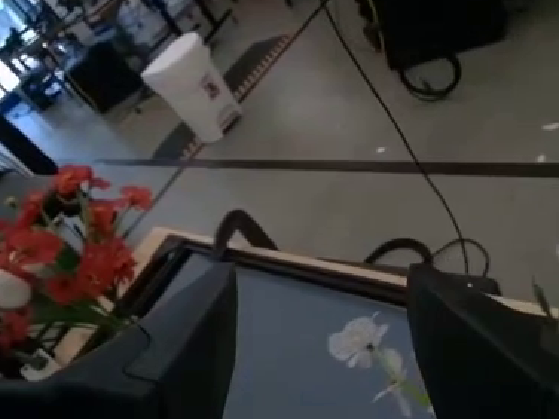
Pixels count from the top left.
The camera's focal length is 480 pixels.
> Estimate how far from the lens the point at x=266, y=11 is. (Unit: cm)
464.1 centimetres
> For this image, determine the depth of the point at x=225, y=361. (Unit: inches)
3.7 inches
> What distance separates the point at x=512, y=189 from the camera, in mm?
1699 millimetres
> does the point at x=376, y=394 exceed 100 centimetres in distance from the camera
no
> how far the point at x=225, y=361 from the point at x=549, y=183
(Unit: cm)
180.6 centimetres
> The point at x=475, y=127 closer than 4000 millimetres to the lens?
yes
